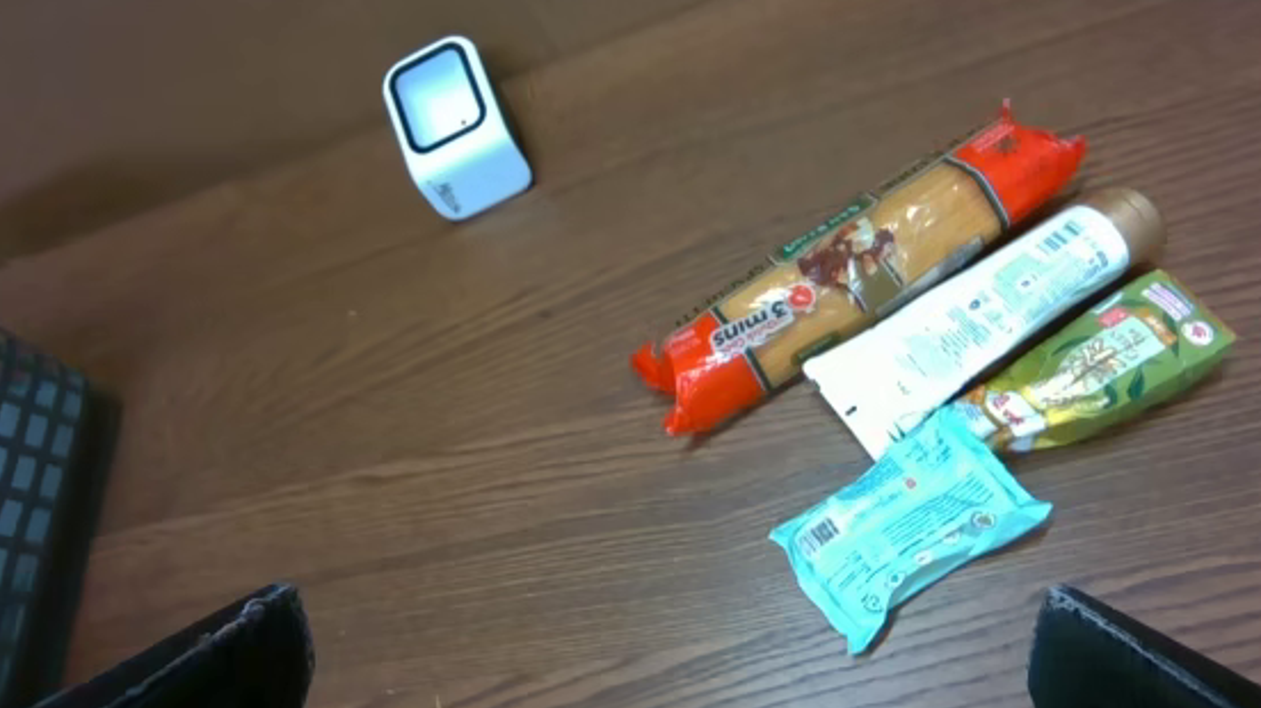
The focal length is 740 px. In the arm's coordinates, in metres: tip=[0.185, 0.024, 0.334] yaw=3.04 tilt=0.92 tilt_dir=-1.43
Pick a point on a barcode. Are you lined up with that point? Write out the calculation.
Barcode: at (818, 535)
Spot straight below the gripper: (862, 697)
Error right in the picture: about -0.013 m
Error up in the picture: about 0.081 m
Picture right, in the arm's axes = (cos(yaw), sin(yaw)) = (cos(3.04), sin(3.04)) = (-0.995, 0.101)
Picture up, in the arm's axes = (-sin(yaw), cos(yaw)) = (-0.101, -0.995)
Move = error right * picture right + error up * picture up = -0.013 * (-0.995, 0.101) + 0.081 * (-0.101, -0.995) = (0.005, -0.082) m
New position = tip + move = (0.185, 0.024) + (0.005, -0.082) = (0.190, -0.058) m
Length of the move = sqrt(0.005^2 + (-0.082)^2) = 0.082 m
Lined up (within 0.02 m)? 0.082 >= 0.02, so no
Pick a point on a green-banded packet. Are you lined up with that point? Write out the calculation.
Green-banded packet: at (1147, 341)
Spot straight below the gripper: (862, 697)
Error right in the picture: about 0.165 m
Error up in the picture: about 0.167 m
Picture right, in the arm's axes = (cos(yaw), sin(yaw)) = (cos(3.04), sin(3.04)) = (-0.995, 0.101)
Picture up, in the arm's axes = (-sin(yaw), cos(yaw)) = (-0.101, -0.995)
Move = error right * picture right + error up * picture up = 0.165 * (-0.995, 0.101) + 0.167 * (-0.101, -0.995) = (-0.181, -0.149) m
New position = tip + move = (0.185, 0.024) + (-0.181, -0.149) = (0.004, -0.125) m
Length of the move = sqrt((-0.181)^2 + (-0.149)^2) = 0.234 m
Lined up (within 0.02 m)? 0.234 >= 0.02, so no
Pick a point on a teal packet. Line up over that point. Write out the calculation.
Teal packet: at (935, 508)
Spot straight below the gripper: (862, 697)
Error right in the picture: about 0.049 m
Error up in the picture: about 0.091 m
Picture right, in the arm's axes = (cos(yaw), sin(yaw)) = (cos(3.04), sin(3.04)) = (-0.995, 0.101)
Picture up, in the arm's axes = (-sin(yaw), cos(yaw)) = (-0.101, -0.995)
Move = error right * picture right + error up * picture up = 0.049 * (-0.995, 0.101) + 0.091 * (-0.101, -0.995) = (-0.058, -0.086) m
New position = tip + move = (0.185, 0.024) + (-0.058, -0.086) = (0.127, -0.062) m
Length of the move = sqrt((-0.058)^2 + (-0.086)^2) = 0.104 m
Lined up already (within 0.02 m)? 0.104 >= 0.02, so no
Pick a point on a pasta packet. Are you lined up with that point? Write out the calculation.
Pasta packet: at (834, 282)
Spot straight below the gripper: (862, 697)
Error right in the picture: about 0.009 m, ignoring height (the point only appears left of the landing spot because of the viewpoint)
Error up in the picture: about 0.238 m
Picture right, in the arm's axes = (cos(yaw), sin(yaw)) = (cos(3.04), sin(3.04)) = (-0.995, 0.101)
Picture up, in the arm's axes = (-sin(yaw), cos(yaw)) = (-0.101, -0.995)
Move = error right * picture right + error up * picture up = 0.009 * (-0.995, 0.101) + 0.238 * (-0.101, -0.995) = (-0.033, -0.236) m
New position = tip + move = (0.185, 0.024) + (-0.033, -0.236) = (0.152, -0.212) m
Length of the move = sqrt((-0.033)^2 + (-0.236)^2) = 0.238 m
Lined up (within 0.02 m)? 0.238 >= 0.02, so no
